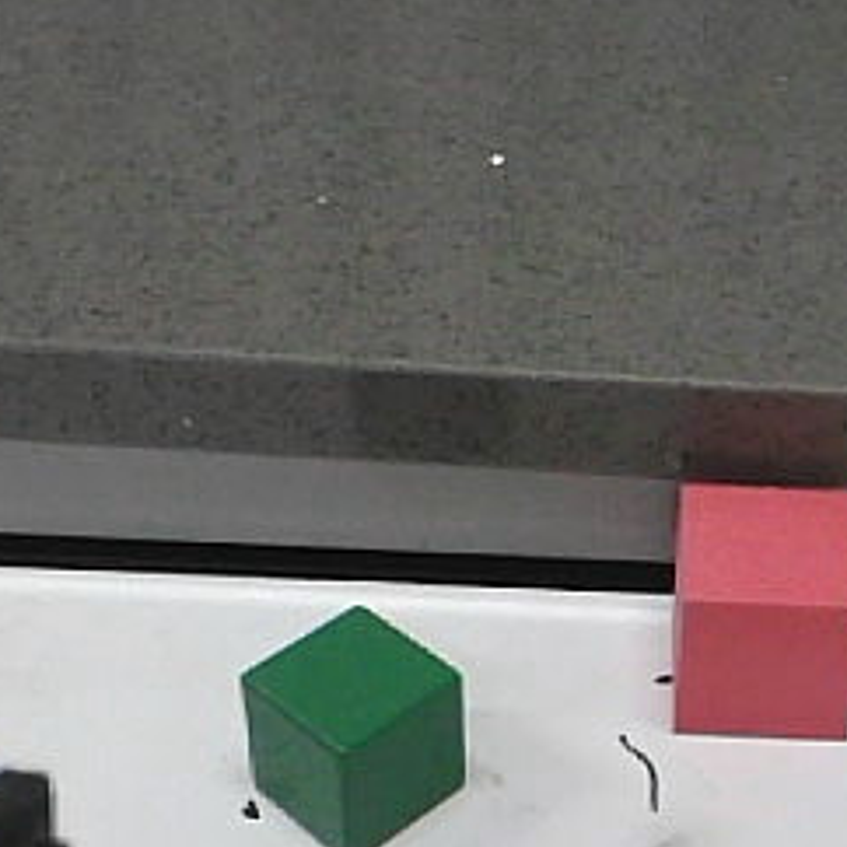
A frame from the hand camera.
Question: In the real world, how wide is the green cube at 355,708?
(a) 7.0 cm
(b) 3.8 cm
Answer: a

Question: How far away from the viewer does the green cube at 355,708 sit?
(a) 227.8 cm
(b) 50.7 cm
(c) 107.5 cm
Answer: b

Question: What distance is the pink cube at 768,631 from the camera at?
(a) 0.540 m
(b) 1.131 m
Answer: a

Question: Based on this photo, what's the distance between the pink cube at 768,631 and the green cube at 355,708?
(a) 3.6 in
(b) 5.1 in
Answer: b

